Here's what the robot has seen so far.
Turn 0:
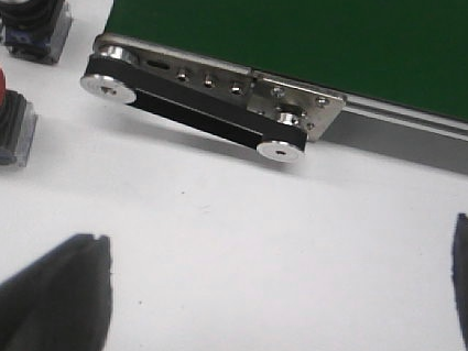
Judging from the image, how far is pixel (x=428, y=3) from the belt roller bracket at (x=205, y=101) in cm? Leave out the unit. 14.1
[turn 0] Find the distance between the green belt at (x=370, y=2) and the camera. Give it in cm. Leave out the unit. 29.4
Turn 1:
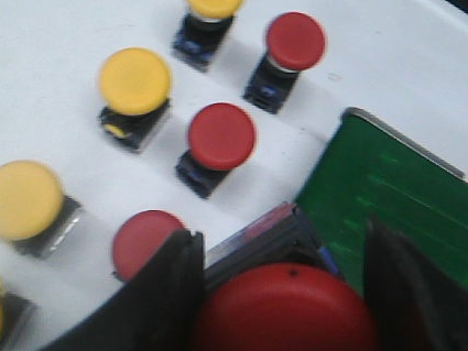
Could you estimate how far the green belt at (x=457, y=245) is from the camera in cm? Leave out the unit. 30.3
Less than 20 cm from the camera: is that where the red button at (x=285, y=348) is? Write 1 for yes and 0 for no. 1
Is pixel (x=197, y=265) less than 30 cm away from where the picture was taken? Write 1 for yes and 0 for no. 1
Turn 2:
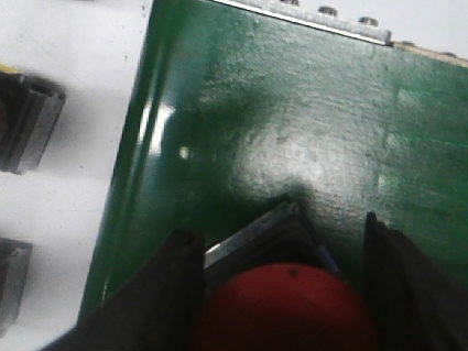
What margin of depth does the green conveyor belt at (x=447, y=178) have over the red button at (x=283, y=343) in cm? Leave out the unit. 6.9
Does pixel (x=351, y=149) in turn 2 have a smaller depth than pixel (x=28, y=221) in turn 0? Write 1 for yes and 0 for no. 1
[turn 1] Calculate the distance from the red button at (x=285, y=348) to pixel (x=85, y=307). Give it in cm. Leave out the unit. 25.7
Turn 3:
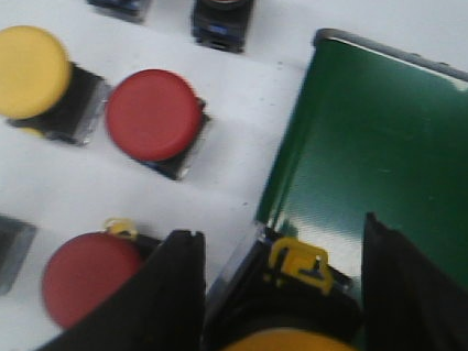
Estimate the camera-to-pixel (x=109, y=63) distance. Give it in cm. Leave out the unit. 30.3
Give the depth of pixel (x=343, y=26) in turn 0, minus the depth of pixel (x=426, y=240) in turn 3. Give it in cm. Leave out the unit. 6.6
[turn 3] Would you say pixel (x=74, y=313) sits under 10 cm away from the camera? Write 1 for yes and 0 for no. 0
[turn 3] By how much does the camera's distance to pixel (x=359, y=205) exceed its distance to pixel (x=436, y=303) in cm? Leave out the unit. 13.6
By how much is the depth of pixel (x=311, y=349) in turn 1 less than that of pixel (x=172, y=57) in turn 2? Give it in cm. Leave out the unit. 7.2
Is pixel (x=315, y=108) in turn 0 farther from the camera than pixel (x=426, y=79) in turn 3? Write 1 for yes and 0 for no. 1
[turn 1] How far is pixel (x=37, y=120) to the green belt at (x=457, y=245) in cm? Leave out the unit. 27.0
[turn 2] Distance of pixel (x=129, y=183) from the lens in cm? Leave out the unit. 17.9
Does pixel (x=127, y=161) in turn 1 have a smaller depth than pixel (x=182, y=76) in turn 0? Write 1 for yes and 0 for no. 0
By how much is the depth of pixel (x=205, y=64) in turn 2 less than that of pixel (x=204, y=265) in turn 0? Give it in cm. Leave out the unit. 14.0
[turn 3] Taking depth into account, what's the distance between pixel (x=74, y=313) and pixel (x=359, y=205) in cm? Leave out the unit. 11.9
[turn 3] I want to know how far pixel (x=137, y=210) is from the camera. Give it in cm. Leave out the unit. 29.4
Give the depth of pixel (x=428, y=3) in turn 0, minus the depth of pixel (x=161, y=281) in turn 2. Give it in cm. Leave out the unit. 19.7
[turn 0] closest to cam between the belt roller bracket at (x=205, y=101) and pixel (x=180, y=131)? belt roller bracket at (x=205, y=101)
